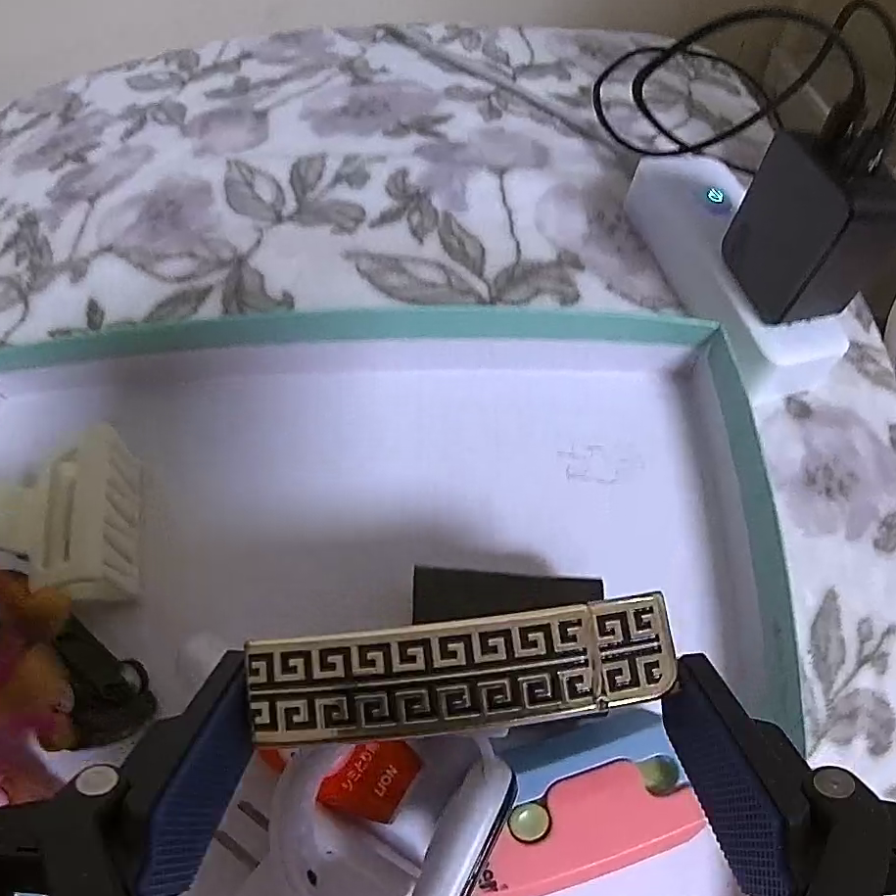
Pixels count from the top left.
Starting from the centre of the picture, which direction leads away from the black adapter, left or right?
[a] left [b] right
a
Compared with panning left, does panning the camera right carry less or more chance of the black adapter blocking the middle of the view?
[a] more [b] less
a
A laser rangefinder at the camera fires one pulse that strikes both the gold patterned bar and the black adapter. Does the reflection off the gold patterned bar come back later?
[a] yes [b] no
b
